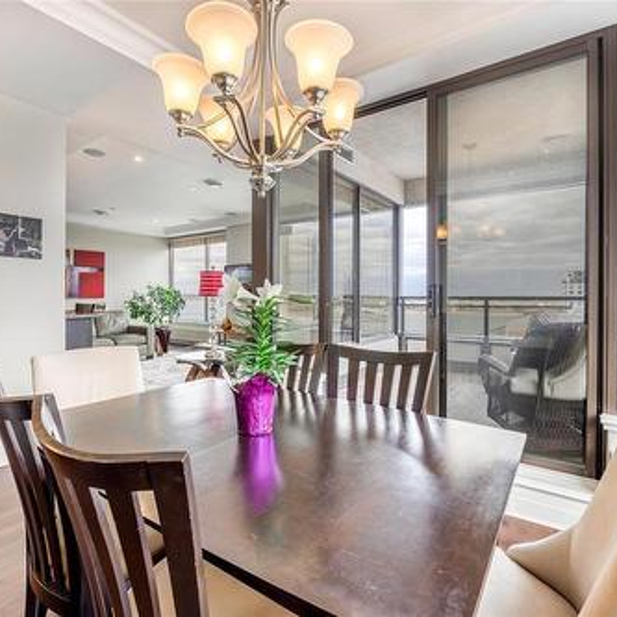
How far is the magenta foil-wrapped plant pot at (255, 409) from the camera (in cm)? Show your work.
Endpoints: (255, 374), (255, 437)
Physical size ≈ 20.8 cm
Size in pixels = 437 − 374 = 63 px
Focal length ≈ 420 px
Depth = focal length × physical size / size in pixels = 420 × 20.8 / 63 = 138.7 cm
